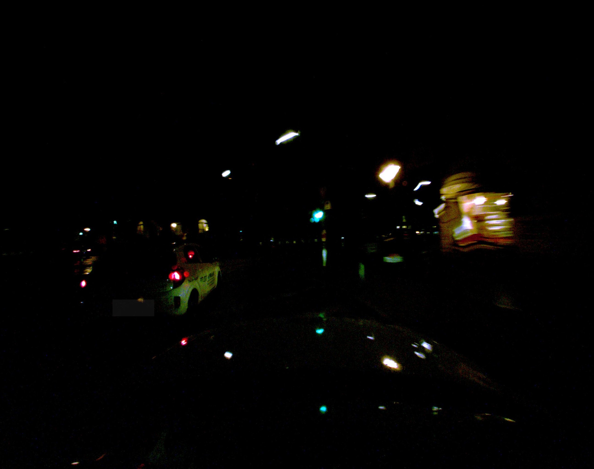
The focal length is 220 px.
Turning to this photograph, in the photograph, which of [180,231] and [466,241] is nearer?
[466,241]

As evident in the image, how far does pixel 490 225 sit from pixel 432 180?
264 cm

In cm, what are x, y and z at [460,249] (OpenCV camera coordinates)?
(592, 60, 826)

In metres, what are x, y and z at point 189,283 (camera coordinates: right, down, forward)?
(-1.91, 0.85, 3.81)

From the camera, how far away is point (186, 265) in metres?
4.03

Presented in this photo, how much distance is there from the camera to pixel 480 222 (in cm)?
781

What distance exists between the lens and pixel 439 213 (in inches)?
356

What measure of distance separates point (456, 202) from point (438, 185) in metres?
0.97

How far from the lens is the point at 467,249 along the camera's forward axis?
26.1 ft

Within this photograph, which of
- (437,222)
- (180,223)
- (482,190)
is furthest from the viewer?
(180,223)

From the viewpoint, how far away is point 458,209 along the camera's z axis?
853cm

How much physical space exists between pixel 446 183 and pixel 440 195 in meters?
0.43

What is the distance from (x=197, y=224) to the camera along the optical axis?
32.9 m

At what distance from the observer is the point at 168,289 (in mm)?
3408

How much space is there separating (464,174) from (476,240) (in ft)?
8.10

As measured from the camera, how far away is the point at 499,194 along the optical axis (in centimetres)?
711

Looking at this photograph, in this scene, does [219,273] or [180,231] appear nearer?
[219,273]

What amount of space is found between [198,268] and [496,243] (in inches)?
360

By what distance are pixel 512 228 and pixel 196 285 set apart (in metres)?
8.79

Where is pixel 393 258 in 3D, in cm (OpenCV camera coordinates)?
(315, 86, 757)

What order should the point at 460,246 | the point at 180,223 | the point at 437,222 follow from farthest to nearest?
the point at 180,223
the point at 437,222
the point at 460,246

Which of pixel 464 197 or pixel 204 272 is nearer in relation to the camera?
pixel 204 272

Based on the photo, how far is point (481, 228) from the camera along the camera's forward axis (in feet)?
25.6
